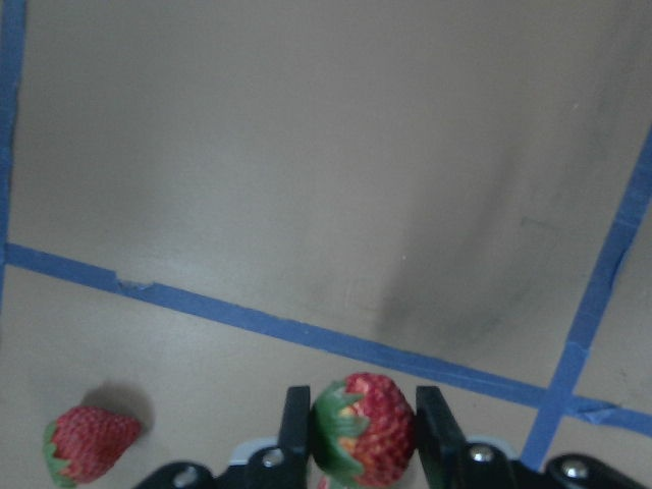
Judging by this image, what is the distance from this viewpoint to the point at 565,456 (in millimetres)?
107

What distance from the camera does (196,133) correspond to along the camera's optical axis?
18.2 cm

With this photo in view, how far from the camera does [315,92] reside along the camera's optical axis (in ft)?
0.572

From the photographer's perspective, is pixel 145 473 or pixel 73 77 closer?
pixel 73 77

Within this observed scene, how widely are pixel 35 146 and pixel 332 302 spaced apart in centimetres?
13.5

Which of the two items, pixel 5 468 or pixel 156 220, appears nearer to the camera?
pixel 156 220

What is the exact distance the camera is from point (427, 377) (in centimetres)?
19.6

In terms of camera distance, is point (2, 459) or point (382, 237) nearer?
point (382, 237)

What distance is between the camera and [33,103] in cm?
18.5

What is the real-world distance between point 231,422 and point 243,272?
0.070 metres

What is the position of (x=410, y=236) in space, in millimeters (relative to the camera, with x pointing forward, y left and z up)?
(183, -32, 4)

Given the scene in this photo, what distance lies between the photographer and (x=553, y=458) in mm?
109

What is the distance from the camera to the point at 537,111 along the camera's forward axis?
169mm

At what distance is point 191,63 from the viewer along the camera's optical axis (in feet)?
0.578

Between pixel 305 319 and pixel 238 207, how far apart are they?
0.174 feet

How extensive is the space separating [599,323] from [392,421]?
0.104m

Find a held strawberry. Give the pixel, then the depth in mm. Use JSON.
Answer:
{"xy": [365, 427], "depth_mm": 129}

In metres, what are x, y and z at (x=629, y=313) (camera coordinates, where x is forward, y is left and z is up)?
(0.182, -0.117, -0.026)
